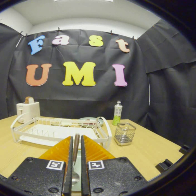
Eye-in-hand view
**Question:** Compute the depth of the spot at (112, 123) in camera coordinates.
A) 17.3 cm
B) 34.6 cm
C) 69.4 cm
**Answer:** C

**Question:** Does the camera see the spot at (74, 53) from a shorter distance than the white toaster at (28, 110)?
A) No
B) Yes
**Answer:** A

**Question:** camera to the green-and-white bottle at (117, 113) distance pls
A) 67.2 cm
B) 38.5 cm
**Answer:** A

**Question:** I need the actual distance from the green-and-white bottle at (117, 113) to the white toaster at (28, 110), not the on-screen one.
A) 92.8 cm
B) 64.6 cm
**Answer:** B

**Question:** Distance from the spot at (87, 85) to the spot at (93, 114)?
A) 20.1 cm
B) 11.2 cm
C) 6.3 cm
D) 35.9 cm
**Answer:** D

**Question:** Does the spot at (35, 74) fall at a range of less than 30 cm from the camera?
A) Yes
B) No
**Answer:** B

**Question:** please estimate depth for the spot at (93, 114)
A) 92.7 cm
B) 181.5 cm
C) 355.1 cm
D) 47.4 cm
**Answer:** A

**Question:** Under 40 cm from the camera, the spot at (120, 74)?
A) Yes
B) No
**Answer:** B

